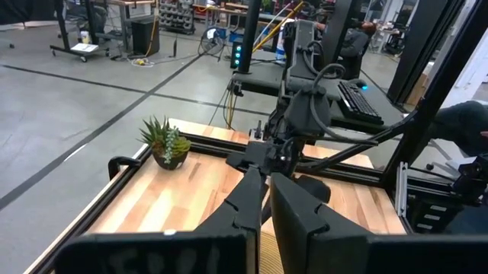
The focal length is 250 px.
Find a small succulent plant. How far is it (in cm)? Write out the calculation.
Pixel: (170, 144)
Edges: (144, 121), (180, 154)
Size in pixels = √((180 - 144)² + (154 - 121)²) = 49 px
Physical size ≈ 13.6 cm
Depth = focal length · physical size / size in pixels = 250 · 13.6 / 49 = 69.4 cm
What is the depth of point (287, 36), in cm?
58.5
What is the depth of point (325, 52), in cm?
106.4
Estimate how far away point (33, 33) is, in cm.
458.6
